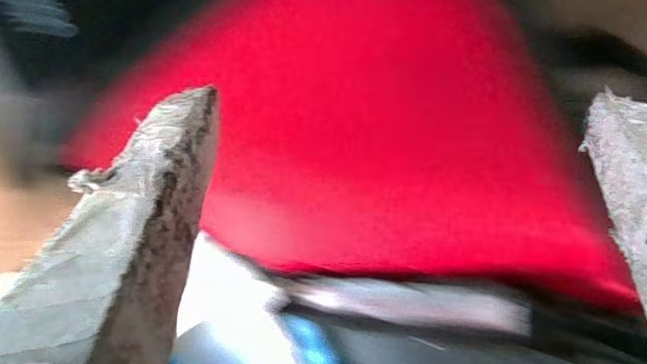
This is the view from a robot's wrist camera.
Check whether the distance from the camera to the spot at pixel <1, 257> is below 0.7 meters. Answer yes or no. yes
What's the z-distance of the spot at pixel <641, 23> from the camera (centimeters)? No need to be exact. Estimated at 28 centimeters.
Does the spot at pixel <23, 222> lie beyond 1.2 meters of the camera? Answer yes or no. no
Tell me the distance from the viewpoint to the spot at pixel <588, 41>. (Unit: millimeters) It's 306 millimeters away.
